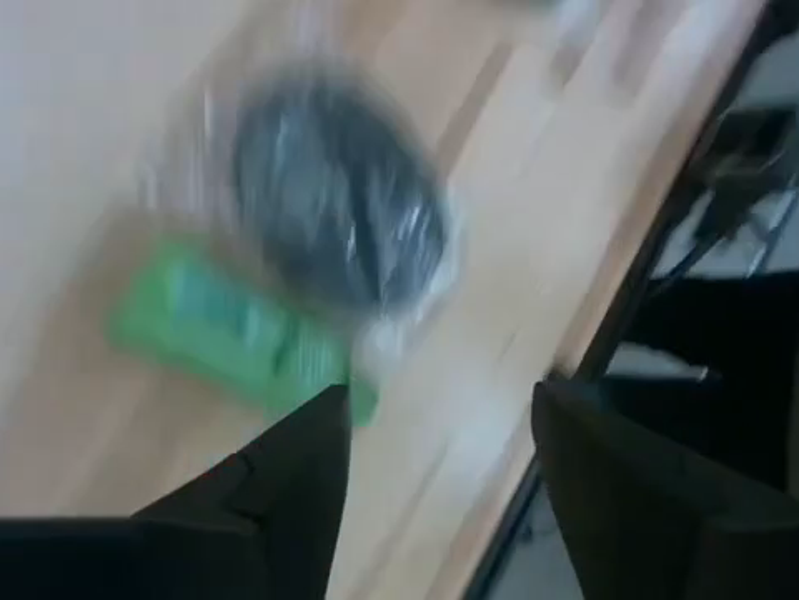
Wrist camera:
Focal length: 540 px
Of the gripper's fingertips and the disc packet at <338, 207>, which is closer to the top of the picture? The disc packet at <338, 207> is nearer the top of the picture than the gripper's fingertips.
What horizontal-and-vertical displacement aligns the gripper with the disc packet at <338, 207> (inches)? Approximately 1.3 inches left and 0.9 inches up.
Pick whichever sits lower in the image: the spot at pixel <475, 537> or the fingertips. The spot at pixel <475, 537> is lower in the image.
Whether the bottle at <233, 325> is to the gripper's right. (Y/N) N
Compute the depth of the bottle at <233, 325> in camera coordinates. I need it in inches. About 7.0 inches.
